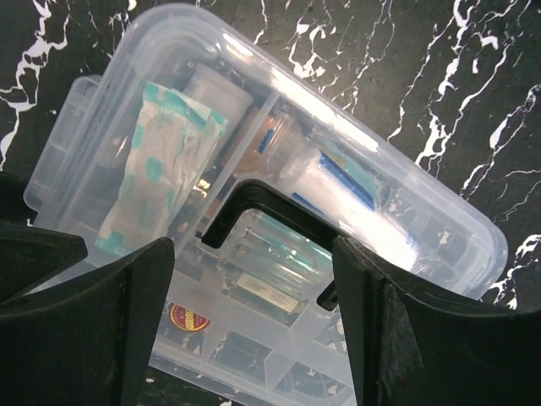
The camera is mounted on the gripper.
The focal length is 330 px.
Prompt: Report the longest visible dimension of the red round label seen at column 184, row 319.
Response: 2.1 centimetres

